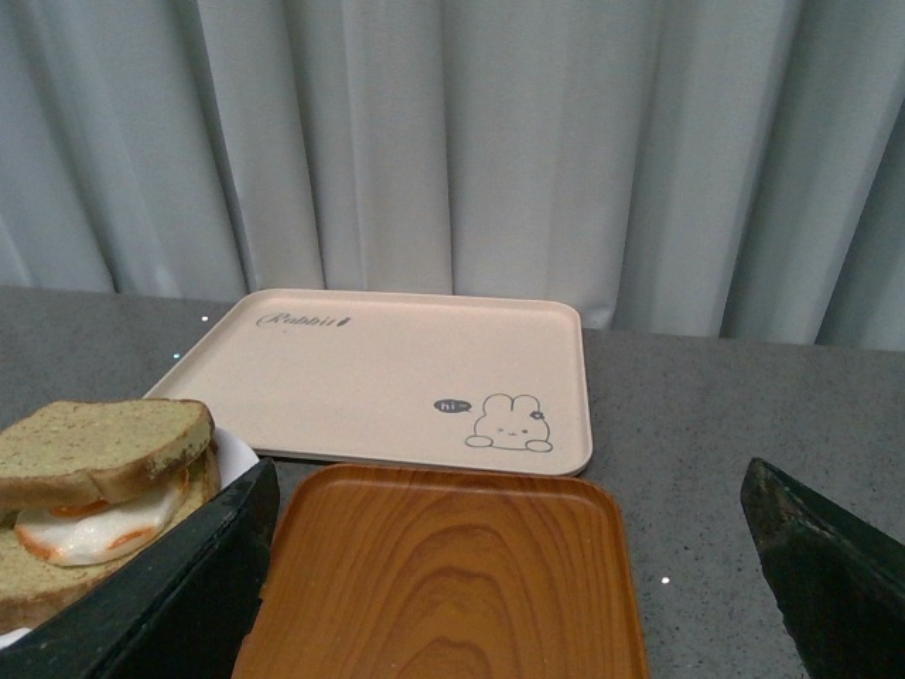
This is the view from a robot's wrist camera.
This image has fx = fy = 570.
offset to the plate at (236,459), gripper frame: left: 6 inches / down: 7 inches / forward: 8 inches
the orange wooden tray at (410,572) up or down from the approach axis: down
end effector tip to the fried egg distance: 11 inches
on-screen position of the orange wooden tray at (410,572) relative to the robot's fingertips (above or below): below
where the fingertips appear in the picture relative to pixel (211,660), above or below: above
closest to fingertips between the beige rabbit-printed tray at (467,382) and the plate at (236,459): the plate
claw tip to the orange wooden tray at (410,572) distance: 11 inches
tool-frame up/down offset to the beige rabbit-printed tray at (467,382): down: 8 inches
